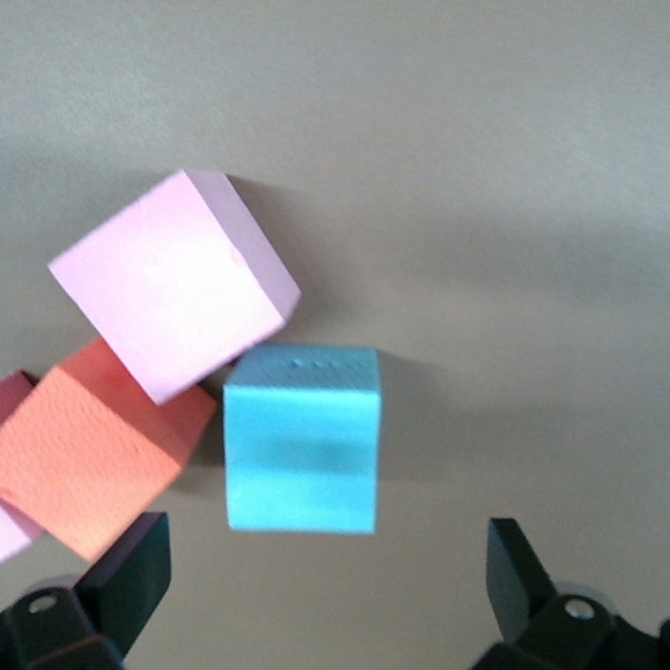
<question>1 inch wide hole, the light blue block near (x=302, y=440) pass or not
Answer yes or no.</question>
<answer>No.</answer>
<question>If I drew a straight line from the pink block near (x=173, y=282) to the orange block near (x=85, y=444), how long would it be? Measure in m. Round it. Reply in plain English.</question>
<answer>The 3D distance between the pink block near (x=173, y=282) and the orange block near (x=85, y=444) comes to 0.07 meters.</answer>
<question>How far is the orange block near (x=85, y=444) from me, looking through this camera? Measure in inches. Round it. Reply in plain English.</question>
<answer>The orange block near (x=85, y=444) has a depth from the camera of 8 inches.</answer>
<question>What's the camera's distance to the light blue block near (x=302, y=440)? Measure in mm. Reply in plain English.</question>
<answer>The z-distance from the camera to the light blue block near (x=302, y=440) is 208 millimeters.</answer>
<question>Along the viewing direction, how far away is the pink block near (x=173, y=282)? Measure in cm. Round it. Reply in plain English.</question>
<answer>The camera is separated from the pink block near (x=173, y=282) by 19 centimeters.</answer>
